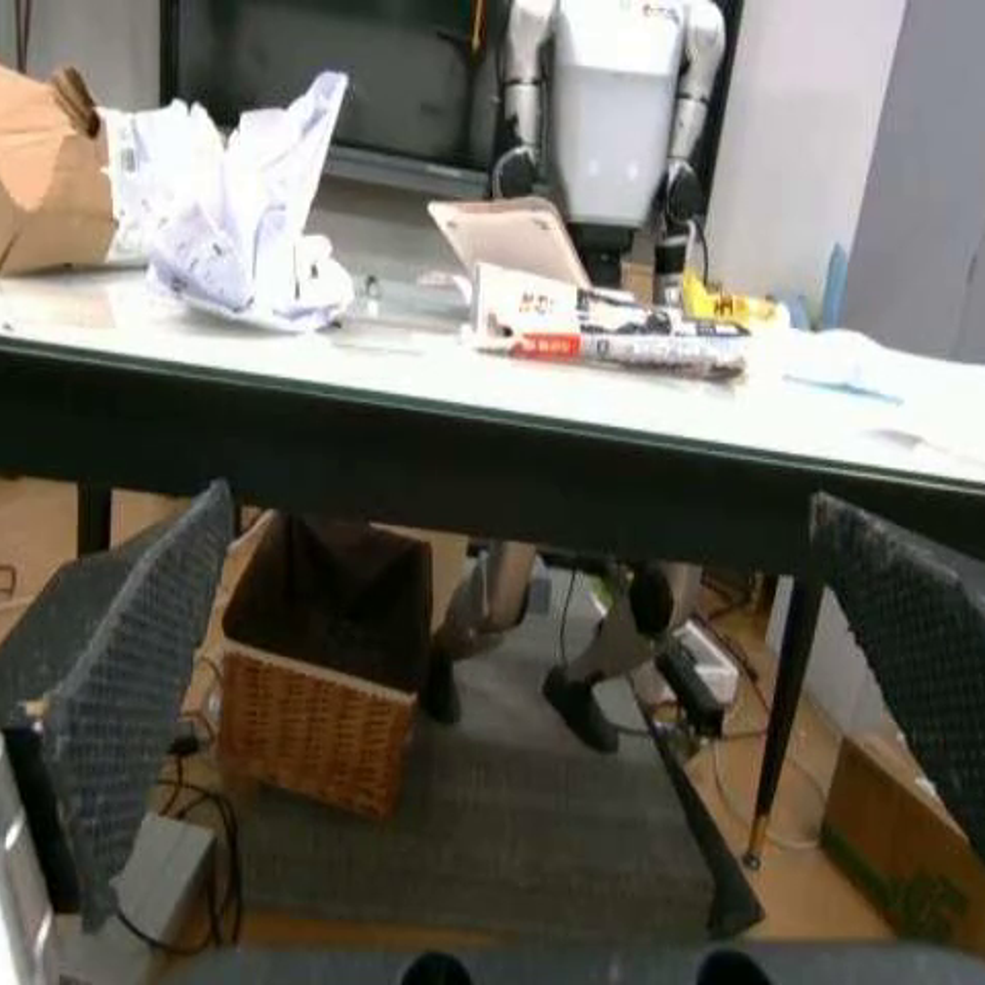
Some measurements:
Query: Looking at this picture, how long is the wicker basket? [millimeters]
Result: Estimated 288 millimeters.
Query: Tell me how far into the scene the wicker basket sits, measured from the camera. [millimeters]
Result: Approximately 1047 millimeters.
